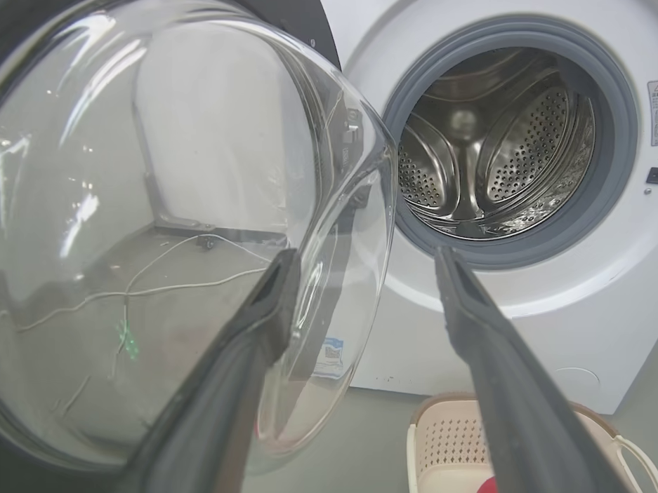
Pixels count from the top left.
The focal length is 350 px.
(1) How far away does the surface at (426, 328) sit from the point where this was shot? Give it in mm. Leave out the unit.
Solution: 574
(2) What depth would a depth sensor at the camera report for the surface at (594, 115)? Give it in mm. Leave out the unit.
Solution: 400
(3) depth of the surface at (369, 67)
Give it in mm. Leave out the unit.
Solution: 429
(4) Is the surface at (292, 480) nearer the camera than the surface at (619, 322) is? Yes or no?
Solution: no
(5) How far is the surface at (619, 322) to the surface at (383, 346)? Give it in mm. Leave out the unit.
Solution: 385
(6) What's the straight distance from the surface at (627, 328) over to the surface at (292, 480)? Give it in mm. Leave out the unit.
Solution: 593
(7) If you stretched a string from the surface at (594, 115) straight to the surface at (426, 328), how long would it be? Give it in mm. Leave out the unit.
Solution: 401
